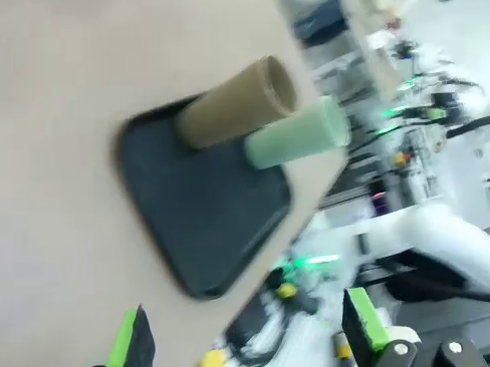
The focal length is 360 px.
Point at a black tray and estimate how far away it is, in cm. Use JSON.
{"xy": [210, 209], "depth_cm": 52.2}
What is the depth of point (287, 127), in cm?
57.7
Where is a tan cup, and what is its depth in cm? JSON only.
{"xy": [259, 96], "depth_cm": 42.6}
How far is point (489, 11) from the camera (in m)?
3.15
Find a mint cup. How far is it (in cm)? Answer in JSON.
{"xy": [319, 128], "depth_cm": 54.4}
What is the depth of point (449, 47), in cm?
359.1
